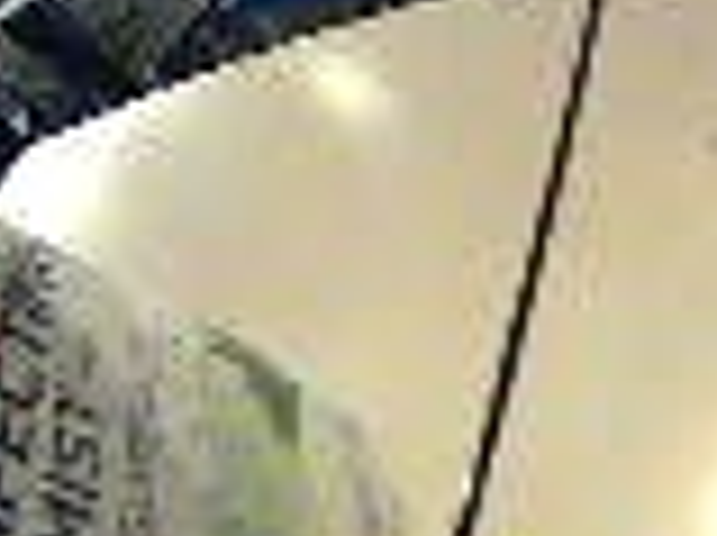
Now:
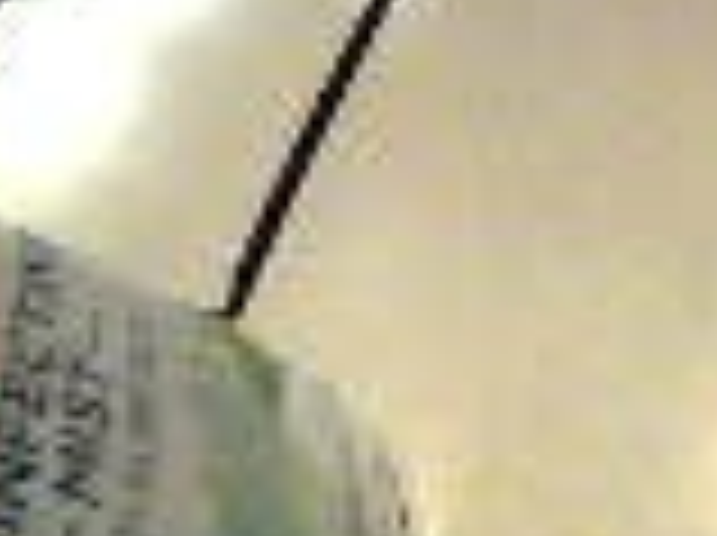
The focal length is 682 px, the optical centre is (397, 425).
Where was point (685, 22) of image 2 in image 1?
out of view
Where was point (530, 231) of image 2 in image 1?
[687, 532]
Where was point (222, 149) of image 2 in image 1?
[409, 417]
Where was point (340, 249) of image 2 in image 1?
[543, 528]
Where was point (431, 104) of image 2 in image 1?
[594, 413]
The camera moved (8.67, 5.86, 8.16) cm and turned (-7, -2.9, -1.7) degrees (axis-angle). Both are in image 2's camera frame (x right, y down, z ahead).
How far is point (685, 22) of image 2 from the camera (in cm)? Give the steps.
In image 1: out of view, so can't triangulate
Depth: about 15.5 cm
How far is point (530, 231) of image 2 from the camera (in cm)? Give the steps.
In image 1: (687, 532)
Lens distortion: too large to triangulate
Depth: about 15.4 cm
